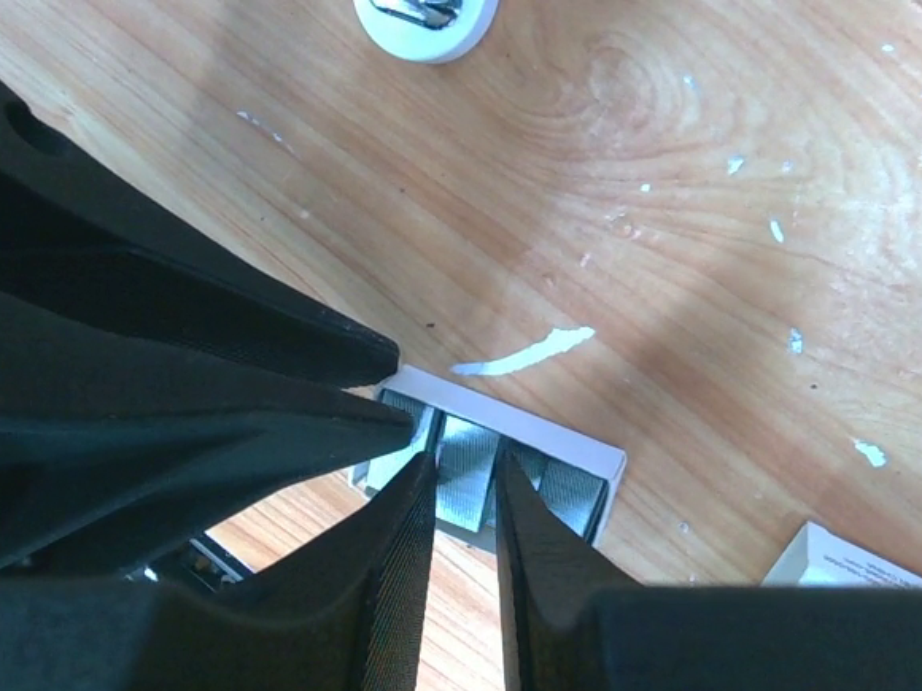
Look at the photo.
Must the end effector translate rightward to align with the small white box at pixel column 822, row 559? Yes.
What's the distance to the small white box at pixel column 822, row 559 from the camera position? 5.0 inches.
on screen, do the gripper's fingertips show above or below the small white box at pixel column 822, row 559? Above.
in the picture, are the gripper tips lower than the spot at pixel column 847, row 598 No.
